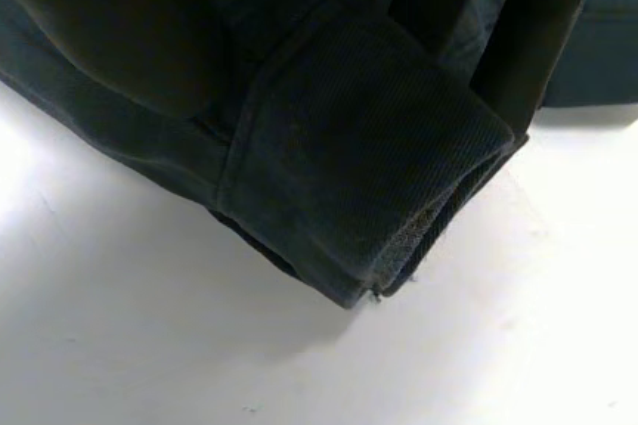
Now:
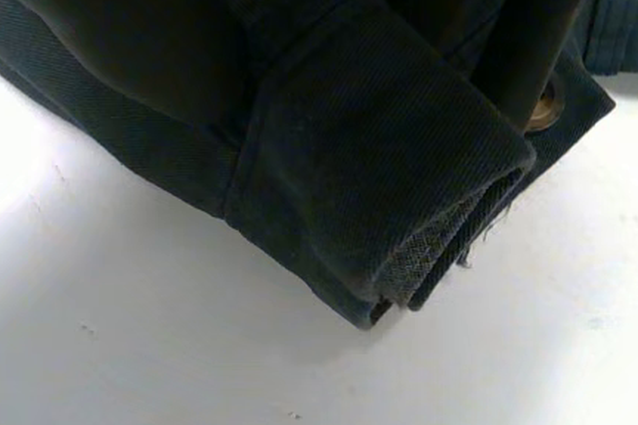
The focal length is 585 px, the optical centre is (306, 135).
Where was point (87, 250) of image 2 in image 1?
[77, 271]
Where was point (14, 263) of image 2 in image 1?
[13, 283]
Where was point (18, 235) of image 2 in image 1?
[16, 259]
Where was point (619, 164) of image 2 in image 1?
[534, 188]
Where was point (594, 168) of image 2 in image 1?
[512, 192]
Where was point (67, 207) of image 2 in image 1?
[58, 234]
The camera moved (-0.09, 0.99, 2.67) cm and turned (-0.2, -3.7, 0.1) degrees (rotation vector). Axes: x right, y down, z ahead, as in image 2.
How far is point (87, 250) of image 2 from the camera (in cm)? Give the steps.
In image 1: (77, 271)
Lens distortion: small
Without the rotation = (77, 271) rotated by (0.2, 3.7, -0.1) degrees = (120, 266)
Shift in x = 120 − 87 = 33 px
Pixels from centre = 120 − 306 = -186 px
Depth = (focal length × move right − pixels from centre × move ahead) ÷ shift = (585 × (-0.09) − (-186) × 2.67) ÷ 33 = (-52.65 − (-496.62)) ÷ 33 = 443.97 ÷ 33 = 13.5 cm
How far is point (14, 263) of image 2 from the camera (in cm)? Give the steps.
In image 1: (13, 283)
Lens distortion: small
Without the rotation = (13, 283) rotated by (0.2, 3.7, -0.1) degrees = (59, 277)
Shift in x = 59 − 14 = 45 px
Pixels from centre = 59 − 306 = -247 px
Depth = (focal length × move right − pixels from centre × move ahead) ÷ shift = (585 × (-0.09) − (-247) × 2.67) ÷ 45 = (-52.65 − (-659.49)) ÷ 45 = 606.84 ÷ 45 = 13.5 cm
